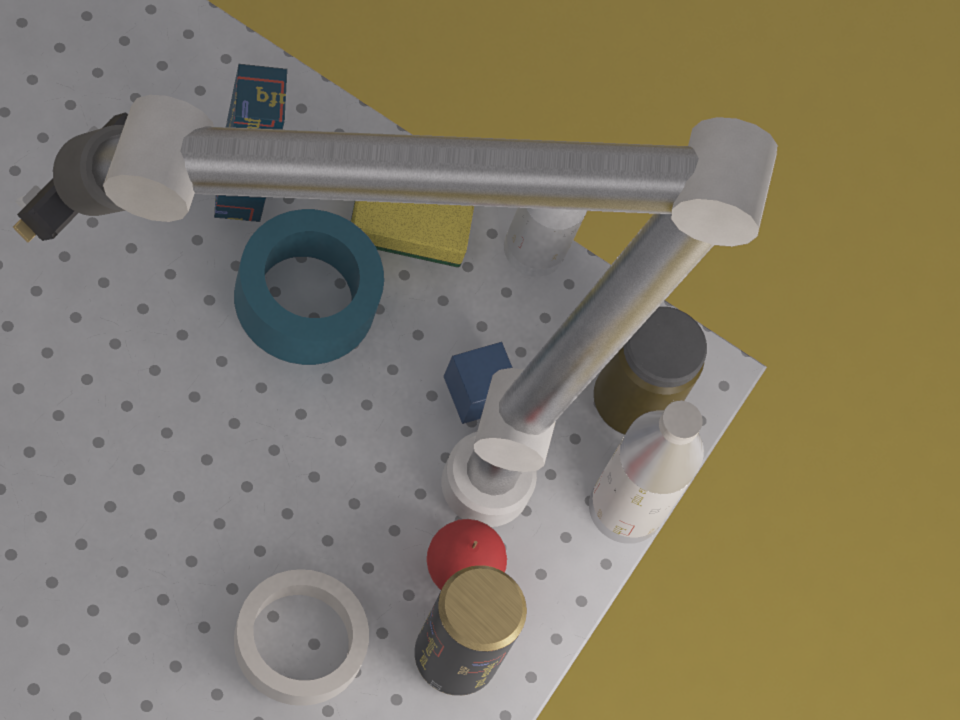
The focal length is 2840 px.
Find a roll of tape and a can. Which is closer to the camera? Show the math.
Roll of tape: at (322, 245), depth ≈ 227.9 cm
Can: at (470, 630), depth ≈ 207.0 cm
Compare the depths: 207.0 < 227.9
Closer to the camera: can
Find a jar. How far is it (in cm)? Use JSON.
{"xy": [651, 368], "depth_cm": 218.7}
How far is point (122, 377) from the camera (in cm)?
223.2
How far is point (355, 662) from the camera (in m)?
2.15
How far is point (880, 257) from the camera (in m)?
3.16
